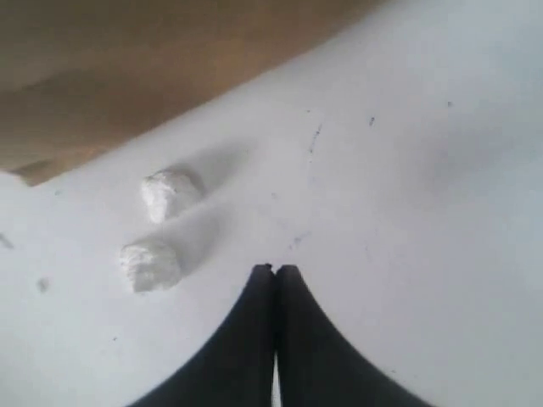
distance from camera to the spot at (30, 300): 15.3 cm
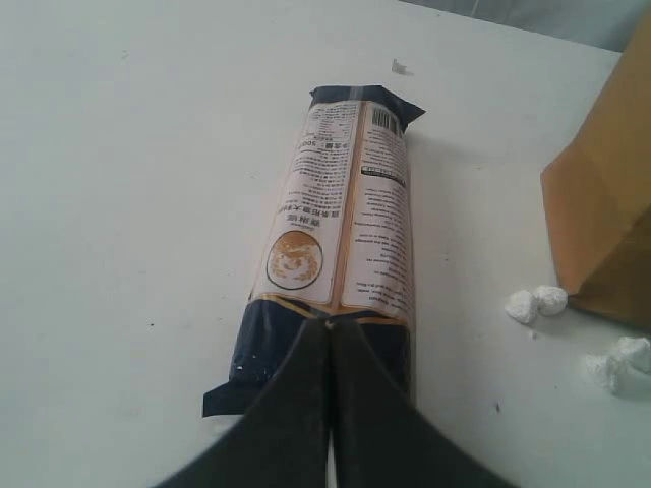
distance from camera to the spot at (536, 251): 35.6 cm
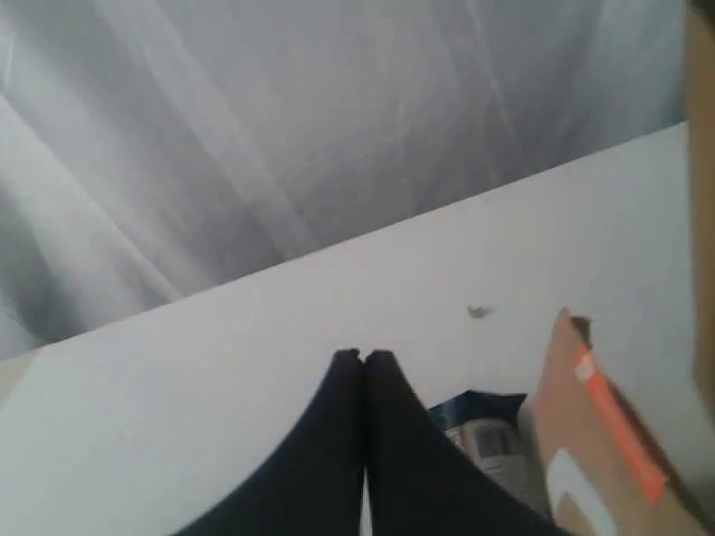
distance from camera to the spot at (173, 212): 80.1 cm
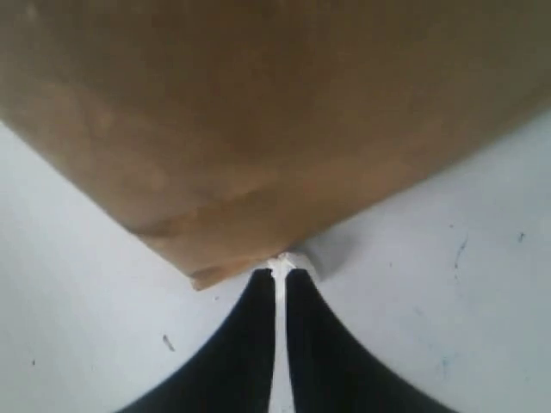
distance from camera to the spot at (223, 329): 8.4 cm
